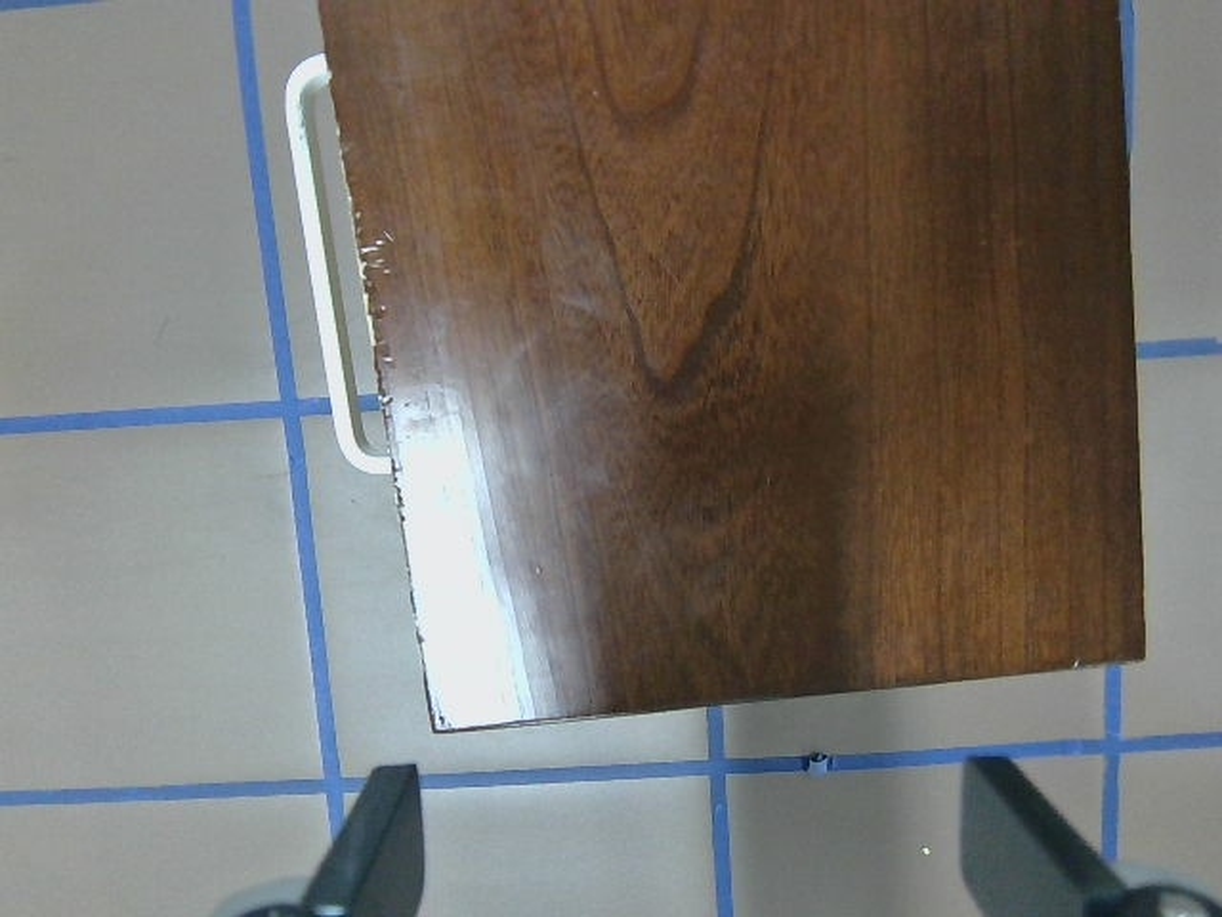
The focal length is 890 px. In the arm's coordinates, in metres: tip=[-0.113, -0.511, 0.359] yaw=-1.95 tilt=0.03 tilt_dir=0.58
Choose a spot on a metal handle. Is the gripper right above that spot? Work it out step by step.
Metal handle: pixel (312, 75)
Going straight down, the gripper lands at: (664, 583)
Offset right in the picture ≈ -0.133 m
Offset up in the picture ≈ 0.194 m
Picture right, in the arm's axes = (cos(yaw), sin(yaw)) = (cos(-1.95), sin(-1.95)) = (-0.370, -0.929)
Picture up, in the arm's axes = (-sin(yaw), cos(yaw)) = (0.929, -0.370)
Move = offset right * picture right + offset up * picture up = -0.133 * (-0.370, -0.929) + 0.194 * (0.929, -0.370) = (0.229, 0.052) m
New position = tip + move = (-0.113, -0.511) + (0.229, 0.052) = (0.116, -0.459) m
Distance to move = sqrt(0.229^2 + 0.052^2) = 0.235 m
Lined up (within 0.02 m)? 0.235 >= 0.02, so no
